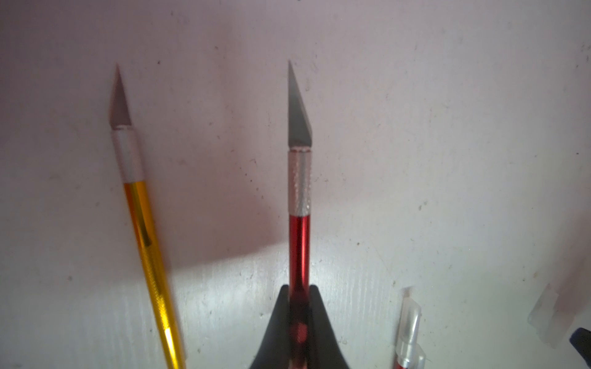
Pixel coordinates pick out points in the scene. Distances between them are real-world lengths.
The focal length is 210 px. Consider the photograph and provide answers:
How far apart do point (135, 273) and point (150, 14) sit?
104mm

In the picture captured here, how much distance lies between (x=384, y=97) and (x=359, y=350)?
0.162 metres

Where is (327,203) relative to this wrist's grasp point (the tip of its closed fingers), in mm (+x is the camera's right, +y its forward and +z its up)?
(18, 25, 39)

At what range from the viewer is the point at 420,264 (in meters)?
0.154

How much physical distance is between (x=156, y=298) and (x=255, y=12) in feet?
0.430

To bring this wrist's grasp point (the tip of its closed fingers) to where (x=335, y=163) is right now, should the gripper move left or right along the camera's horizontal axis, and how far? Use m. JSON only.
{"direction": "right", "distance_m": 0.022}

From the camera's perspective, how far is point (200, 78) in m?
0.091

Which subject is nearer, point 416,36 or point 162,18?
point 162,18

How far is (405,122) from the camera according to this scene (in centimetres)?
13.0

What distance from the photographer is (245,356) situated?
0.119 metres

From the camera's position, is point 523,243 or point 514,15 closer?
point 514,15

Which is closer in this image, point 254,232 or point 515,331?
point 254,232

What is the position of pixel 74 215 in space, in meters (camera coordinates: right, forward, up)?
(-0.091, 0.084, -0.013)

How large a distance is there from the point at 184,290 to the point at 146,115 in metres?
0.079

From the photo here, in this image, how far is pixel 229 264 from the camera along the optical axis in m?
0.108

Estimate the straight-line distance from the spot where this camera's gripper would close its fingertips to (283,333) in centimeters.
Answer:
2.9

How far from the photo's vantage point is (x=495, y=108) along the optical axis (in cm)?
15.5

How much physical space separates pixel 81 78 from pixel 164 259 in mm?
77

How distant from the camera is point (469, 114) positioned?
0.147m

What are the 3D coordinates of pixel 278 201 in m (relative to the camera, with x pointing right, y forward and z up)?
(-0.010, 0.111, -0.010)

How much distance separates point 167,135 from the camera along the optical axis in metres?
0.091

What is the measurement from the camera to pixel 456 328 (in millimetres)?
180

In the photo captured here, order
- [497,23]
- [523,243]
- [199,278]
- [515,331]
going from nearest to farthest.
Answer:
[199,278] < [497,23] < [523,243] < [515,331]

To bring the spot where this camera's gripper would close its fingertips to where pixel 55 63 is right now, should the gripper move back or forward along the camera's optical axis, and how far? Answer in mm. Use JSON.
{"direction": "back", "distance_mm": 19}

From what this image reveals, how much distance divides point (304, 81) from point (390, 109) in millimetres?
56

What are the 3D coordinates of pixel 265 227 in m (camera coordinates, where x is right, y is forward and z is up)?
(-0.016, 0.111, -0.023)

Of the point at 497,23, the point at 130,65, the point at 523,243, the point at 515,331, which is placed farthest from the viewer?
the point at 515,331
